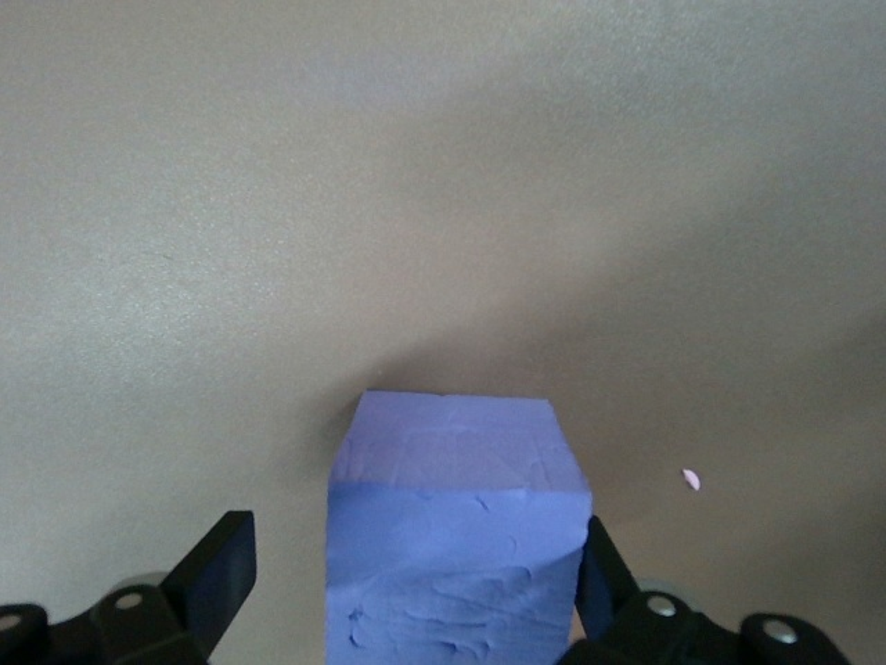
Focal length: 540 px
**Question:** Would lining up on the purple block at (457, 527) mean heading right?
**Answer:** yes

